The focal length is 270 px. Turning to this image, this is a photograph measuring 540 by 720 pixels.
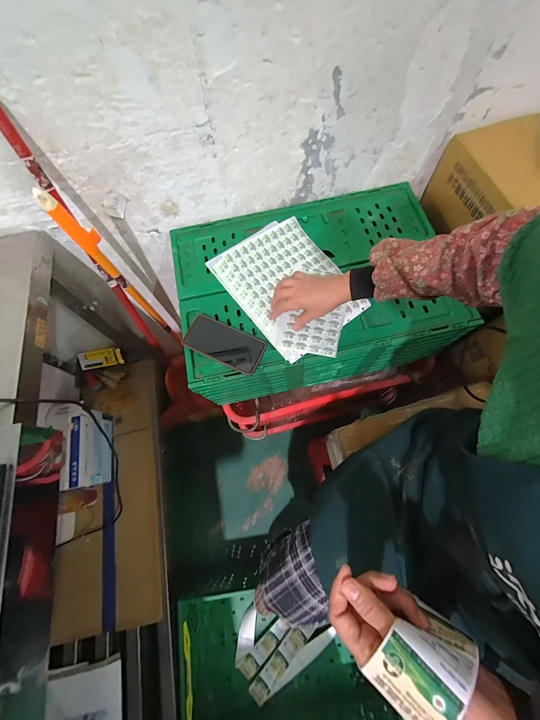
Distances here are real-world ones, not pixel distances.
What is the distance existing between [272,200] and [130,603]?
1.205 meters

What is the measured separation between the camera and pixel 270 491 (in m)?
1.102

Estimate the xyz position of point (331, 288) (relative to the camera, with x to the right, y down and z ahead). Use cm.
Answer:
(10.6, -12.4, 47.2)

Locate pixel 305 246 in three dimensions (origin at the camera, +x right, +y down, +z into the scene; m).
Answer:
(0.082, -0.261, 0.625)

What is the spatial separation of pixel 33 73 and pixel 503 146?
0.802 m

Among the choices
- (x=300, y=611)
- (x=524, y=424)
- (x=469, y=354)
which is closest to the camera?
(x=524, y=424)

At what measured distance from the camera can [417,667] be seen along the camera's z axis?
21.8 centimetres

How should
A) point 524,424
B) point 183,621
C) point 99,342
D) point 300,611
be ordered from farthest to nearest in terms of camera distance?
point 99,342 → point 183,621 → point 300,611 → point 524,424

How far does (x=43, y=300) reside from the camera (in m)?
0.564

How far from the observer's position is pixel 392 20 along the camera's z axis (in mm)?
420

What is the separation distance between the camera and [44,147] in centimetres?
47.2

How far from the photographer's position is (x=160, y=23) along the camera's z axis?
0.376 m

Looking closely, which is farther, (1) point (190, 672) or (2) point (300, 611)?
(1) point (190, 672)

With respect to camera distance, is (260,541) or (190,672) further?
(260,541)

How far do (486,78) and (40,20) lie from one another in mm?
728

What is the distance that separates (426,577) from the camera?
369 mm

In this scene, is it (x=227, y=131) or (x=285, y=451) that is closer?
(x=227, y=131)

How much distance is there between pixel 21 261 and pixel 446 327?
33.90 inches

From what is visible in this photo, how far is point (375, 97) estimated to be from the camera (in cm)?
50.4

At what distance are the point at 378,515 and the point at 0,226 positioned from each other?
0.910 meters

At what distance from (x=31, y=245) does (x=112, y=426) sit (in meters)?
0.661

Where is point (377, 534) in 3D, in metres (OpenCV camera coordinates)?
(0.159, 0.258, 0.403)

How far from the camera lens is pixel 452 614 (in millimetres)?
367
